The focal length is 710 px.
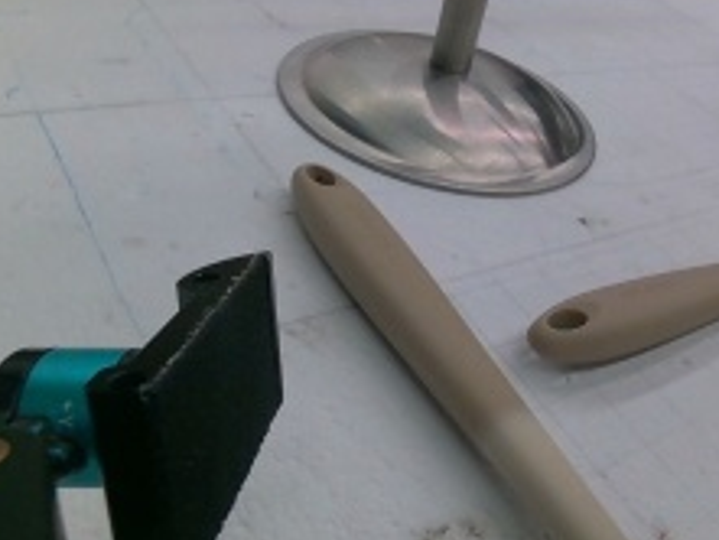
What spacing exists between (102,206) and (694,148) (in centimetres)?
27.6

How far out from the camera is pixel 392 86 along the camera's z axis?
316 millimetres

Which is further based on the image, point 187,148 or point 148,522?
point 187,148

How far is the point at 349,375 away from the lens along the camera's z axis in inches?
7.59

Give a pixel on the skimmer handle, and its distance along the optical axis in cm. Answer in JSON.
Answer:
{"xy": [476, 378], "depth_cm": 17.6}

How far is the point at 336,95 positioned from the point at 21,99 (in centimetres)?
11.7

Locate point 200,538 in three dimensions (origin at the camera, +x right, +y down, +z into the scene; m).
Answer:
(-0.017, 0.029, 0.078)

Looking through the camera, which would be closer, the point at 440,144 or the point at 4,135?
the point at 4,135

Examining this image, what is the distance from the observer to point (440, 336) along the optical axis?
186 mm

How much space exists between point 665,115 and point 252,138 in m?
0.23

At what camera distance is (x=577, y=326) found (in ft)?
0.67

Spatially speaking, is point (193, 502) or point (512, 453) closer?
point (193, 502)

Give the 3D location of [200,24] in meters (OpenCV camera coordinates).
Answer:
(-0.074, -0.117, 0.347)

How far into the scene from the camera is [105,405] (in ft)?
0.23

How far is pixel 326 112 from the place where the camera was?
29.4cm

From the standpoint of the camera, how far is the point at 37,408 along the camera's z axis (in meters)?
0.08

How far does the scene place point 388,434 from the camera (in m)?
0.18

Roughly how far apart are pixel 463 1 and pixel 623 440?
0.22m
